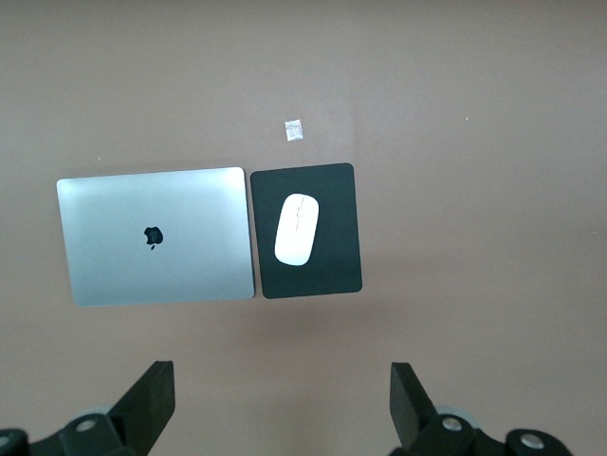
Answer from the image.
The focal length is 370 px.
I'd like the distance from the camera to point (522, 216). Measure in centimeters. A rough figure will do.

57 cm

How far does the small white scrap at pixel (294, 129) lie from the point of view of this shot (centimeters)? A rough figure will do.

57 cm

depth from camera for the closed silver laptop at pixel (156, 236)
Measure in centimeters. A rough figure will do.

59 cm

